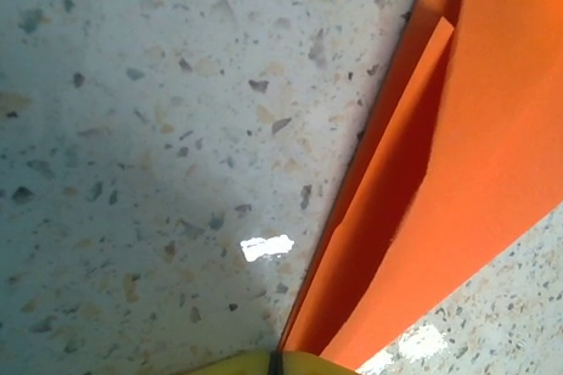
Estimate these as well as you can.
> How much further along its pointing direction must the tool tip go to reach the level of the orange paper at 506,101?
The orange paper at 506,101 is 1.2in ahead.
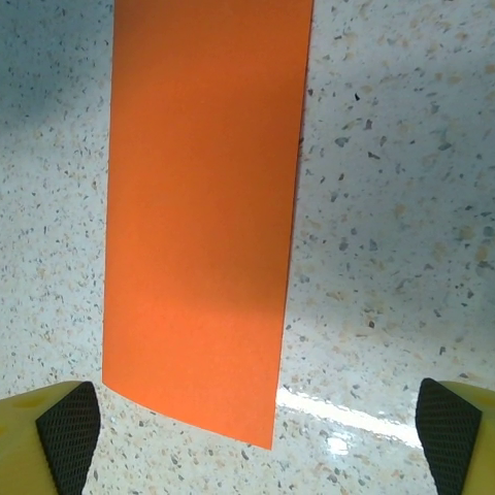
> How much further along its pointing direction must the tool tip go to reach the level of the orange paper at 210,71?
The orange paper at 210,71 is 4.2in ahead.
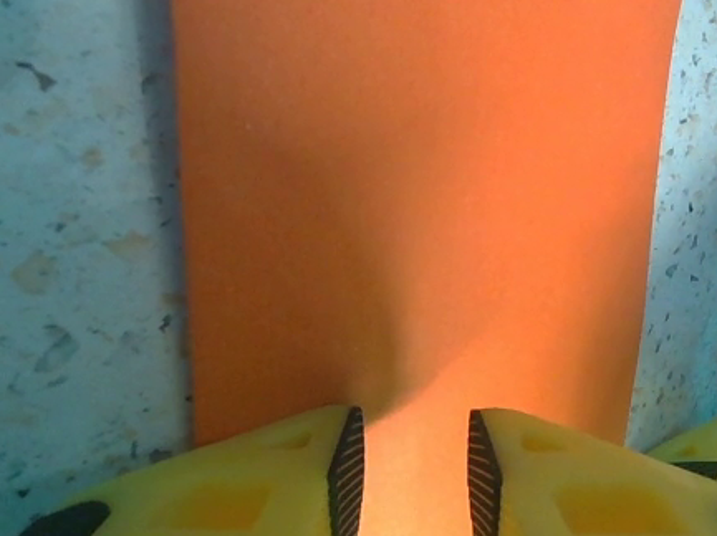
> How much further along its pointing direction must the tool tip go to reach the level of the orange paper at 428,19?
The orange paper at 428,19 is 0.7in ahead.
